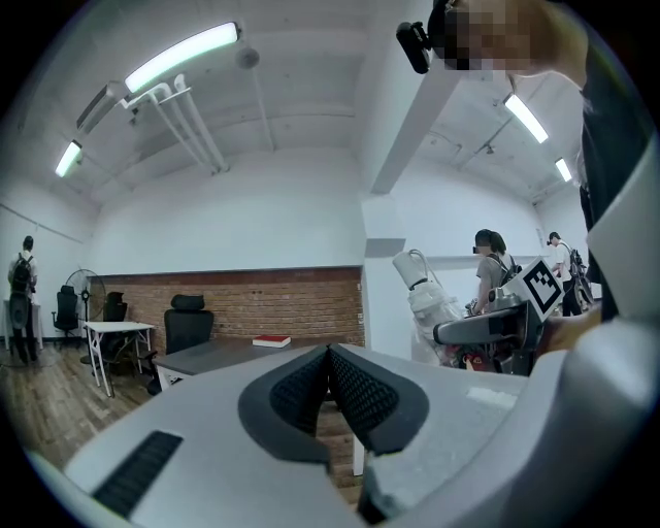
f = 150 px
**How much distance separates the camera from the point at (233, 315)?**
Estimated at 1521 mm.

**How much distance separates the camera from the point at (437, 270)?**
Estimated at 1793 mm.

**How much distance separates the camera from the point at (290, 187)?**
Estimated at 1754 mm.

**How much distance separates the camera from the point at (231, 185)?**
Estimated at 1728 mm.

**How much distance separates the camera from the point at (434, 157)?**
Estimated at 2030 mm.

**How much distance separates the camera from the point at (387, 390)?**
Estimated at 54 mm.

